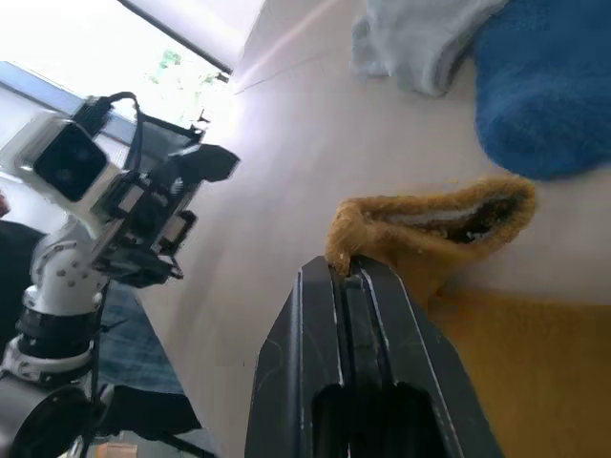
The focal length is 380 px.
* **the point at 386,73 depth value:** 0.317 m
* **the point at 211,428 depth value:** 0.326 m
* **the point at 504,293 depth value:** 0.169 m
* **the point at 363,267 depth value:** 0.083 m
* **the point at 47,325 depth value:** 0.326 m
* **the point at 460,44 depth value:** 0.225 m
